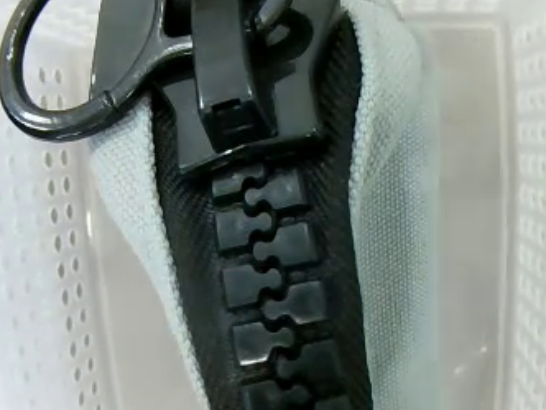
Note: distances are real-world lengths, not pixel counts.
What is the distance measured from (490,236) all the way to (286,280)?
0.178 metres

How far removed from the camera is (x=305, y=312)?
0.080m

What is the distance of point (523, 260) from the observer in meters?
0.218

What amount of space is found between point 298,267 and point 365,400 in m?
0.023

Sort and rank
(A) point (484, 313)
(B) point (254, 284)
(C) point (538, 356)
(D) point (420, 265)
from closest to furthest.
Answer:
1. (B) point (254, 284)
2. (D) point (420, 265)
3. (C) point (538, 356)
4. (A) point (484, 313)

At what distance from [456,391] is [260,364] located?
0.194 m

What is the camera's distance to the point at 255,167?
0.270ft

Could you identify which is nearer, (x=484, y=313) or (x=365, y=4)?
(x=365, y=4)

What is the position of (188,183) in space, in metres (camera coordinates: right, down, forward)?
(-0.012, -0.003, 0.086)

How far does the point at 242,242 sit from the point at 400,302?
47mm

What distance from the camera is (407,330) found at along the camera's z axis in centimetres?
11.8

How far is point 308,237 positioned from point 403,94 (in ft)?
0.125

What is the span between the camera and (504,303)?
23.4cm

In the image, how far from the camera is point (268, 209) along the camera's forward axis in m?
0.081

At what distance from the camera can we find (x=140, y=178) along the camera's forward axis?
0.295ft

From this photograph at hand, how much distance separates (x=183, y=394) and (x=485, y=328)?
0.142 metres

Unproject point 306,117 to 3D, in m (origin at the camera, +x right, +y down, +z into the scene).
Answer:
(0.005, -0.012, 0.082)

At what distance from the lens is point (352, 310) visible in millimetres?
83

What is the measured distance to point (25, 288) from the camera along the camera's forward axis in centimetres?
22.6

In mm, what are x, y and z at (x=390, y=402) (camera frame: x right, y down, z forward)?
(25, 41, 119)

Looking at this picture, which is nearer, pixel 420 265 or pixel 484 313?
pixel 420 265

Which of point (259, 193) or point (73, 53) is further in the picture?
point (73, 53)

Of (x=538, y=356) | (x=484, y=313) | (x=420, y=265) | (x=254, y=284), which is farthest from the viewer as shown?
(x=484, y=313)
